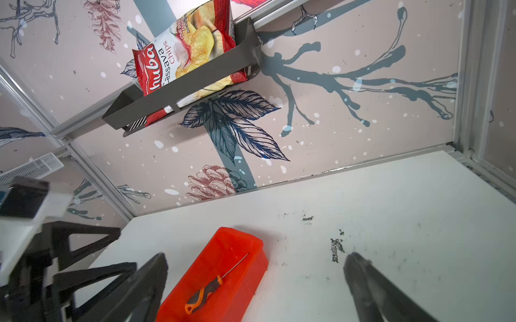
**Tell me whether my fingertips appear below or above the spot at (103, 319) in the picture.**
Above.

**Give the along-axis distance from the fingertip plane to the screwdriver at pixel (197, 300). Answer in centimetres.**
13.5 centimetres.

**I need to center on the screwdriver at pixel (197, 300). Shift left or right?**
Left.

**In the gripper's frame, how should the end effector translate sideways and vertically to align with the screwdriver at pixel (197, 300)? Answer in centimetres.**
11.2 centimetres left and 29.8 centimetres down.

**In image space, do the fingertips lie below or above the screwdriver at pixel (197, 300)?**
Above.

